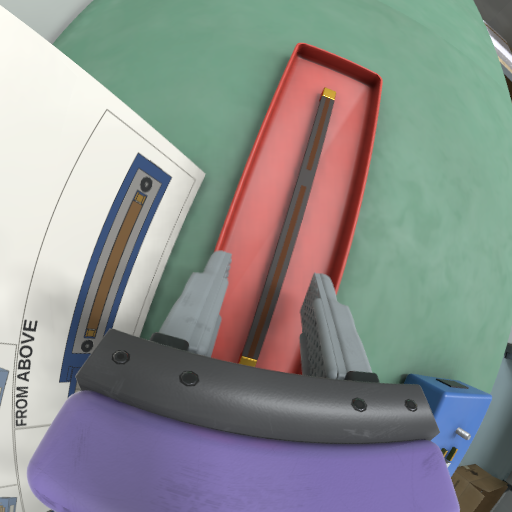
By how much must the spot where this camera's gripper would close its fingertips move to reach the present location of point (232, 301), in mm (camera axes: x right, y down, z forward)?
(-24, 17, 37)

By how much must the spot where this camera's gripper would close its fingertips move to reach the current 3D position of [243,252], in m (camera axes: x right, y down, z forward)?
(-0.016, -0.019, 0.040)

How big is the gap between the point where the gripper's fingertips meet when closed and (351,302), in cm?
8.9

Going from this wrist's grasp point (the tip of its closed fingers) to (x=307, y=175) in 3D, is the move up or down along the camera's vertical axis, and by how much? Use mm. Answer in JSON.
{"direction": "up", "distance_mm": 76}

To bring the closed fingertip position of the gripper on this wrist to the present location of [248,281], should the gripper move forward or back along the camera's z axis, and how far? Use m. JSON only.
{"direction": "forward", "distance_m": 0.039}

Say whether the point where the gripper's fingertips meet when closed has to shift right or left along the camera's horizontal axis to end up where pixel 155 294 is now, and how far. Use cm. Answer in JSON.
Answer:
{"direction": "left", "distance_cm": 8.3}

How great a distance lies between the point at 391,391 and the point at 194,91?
0.821 ft

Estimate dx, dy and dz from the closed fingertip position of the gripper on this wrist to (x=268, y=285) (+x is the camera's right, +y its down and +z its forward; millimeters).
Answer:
(2, 4, 30)

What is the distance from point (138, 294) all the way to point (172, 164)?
3.59 inches

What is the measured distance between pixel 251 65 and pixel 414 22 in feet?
1.003

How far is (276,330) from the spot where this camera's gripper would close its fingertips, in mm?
56

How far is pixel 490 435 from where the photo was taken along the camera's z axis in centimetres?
110.0

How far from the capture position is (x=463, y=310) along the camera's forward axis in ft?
0.700

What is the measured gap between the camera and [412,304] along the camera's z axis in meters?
0.207

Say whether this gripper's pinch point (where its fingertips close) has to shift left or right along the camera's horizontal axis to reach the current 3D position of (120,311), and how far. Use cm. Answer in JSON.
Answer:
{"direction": "left", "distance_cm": 9.8}

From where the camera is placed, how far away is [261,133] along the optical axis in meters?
0.181

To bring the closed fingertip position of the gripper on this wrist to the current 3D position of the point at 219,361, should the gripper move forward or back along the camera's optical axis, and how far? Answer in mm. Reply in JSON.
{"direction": "back", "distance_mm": 89}

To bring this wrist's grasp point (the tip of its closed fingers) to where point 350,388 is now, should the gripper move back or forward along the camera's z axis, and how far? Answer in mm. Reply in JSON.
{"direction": "back", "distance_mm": 90}

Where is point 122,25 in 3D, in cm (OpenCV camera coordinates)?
(-15.7, -27.2, 19.9)

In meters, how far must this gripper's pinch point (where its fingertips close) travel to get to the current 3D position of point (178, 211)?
0.083
